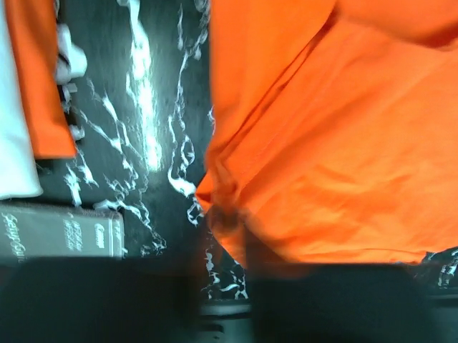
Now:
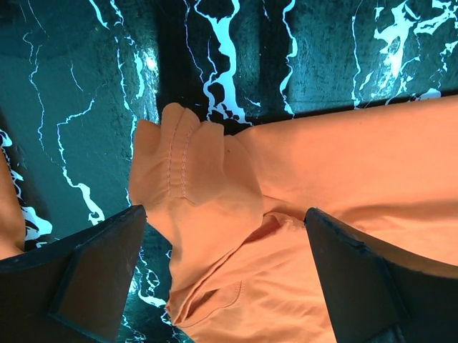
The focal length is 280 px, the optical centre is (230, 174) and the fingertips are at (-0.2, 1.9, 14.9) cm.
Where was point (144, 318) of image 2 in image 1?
[169, 213]
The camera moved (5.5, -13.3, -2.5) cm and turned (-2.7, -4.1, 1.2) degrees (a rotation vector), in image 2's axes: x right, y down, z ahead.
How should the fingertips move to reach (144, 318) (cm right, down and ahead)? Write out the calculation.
Same point in image 1: (169, 213)
Lens distortion: small
Corrected for the turn = (169, 213) rotated by (2.7, 4.1, -1.2) degrees = (191, 200)
Parallax in y = 200 - 318 = -118 px
Pixels from centre = 200 - 174 = 26 px
Depth = (focal length * move down - pixels from centre * move ahead) / parallax = (280 * (-13.3) - 26 * (-2.5)) / (-118) = (-3724 - (-65)) / (-118) = -3659 / (-118) = 31.0 cm
Right of the camera ≈ -9.5 cm
Down from the camera ≈ 16.2 cm
Offset = (right, down, depth) - fingertips = (-9.5, 16.2, 31.0) - (-0.2, 1.9, 14.9) = (-9.3, 14.3, 16.1) cm
Between the fingers? no
